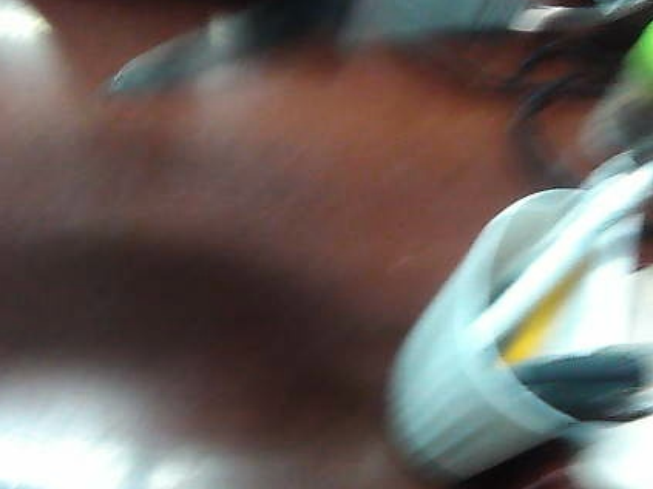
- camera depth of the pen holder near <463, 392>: 25cm
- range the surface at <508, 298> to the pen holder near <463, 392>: 4cm
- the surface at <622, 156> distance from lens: 42cm
